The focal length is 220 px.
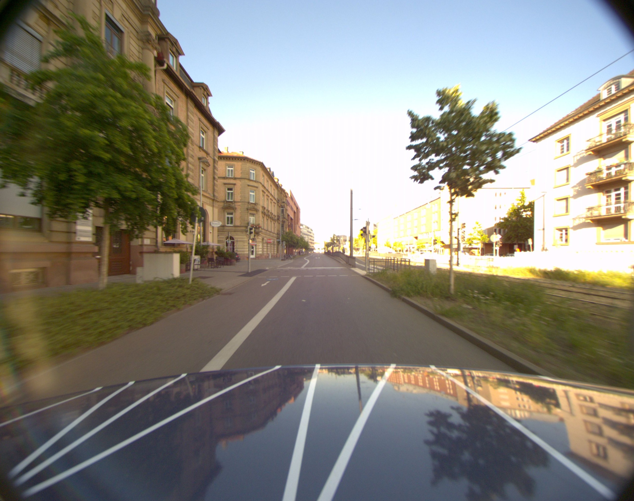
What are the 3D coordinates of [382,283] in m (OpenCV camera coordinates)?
(2.96, 1.40, 10.25)

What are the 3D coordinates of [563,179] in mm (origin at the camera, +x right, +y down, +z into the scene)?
(26148, -7776, 23688)

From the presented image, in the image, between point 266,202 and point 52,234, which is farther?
point 266,202

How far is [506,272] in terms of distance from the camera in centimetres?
1487

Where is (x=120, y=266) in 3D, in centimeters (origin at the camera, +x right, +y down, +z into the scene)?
(-1060, 73, 1196)

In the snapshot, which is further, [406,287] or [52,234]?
[52,234]

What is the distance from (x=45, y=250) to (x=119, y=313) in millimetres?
6940

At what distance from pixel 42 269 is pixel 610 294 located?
2162cm

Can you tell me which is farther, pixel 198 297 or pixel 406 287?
pixel 406 287

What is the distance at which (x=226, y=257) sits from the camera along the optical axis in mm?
21661

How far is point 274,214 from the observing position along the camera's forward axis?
46979 millimetres

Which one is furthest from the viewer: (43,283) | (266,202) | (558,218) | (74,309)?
(266,202)

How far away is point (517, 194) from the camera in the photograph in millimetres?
49911

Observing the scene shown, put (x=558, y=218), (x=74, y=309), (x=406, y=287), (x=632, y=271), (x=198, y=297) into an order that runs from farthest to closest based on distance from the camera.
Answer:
(x=558, y=218), (x=632, y=271), (x=406, y=287), (x=198, y=297), (x=74, y=309)

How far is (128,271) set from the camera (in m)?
12.4

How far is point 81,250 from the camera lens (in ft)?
30.6

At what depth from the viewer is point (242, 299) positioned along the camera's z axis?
7991 millimetres

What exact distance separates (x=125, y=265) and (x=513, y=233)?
194 feet

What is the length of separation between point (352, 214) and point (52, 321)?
68.7ft

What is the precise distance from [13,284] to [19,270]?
55 cm

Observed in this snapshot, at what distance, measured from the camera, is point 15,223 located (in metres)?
7.74

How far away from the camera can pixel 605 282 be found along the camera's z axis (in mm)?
9838

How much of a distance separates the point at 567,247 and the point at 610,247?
3.44 meters
